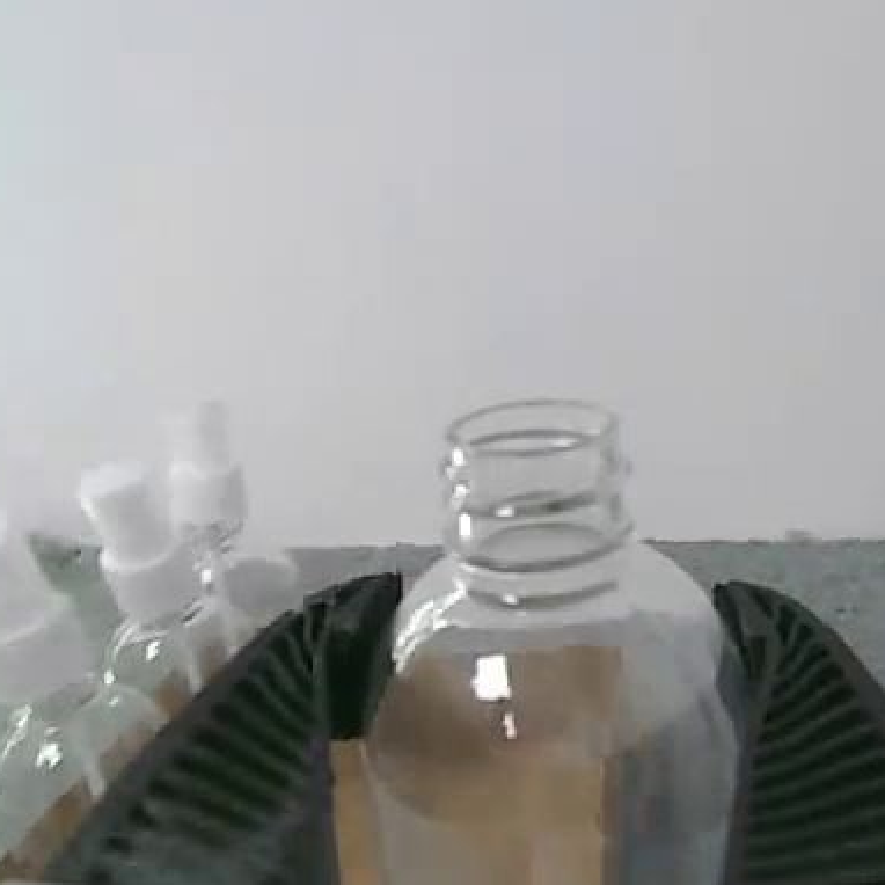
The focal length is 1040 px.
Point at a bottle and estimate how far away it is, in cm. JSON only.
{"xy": [550, 751], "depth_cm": 10.3}
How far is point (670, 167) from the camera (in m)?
0.440
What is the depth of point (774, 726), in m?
0.099
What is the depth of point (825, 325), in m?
0.448
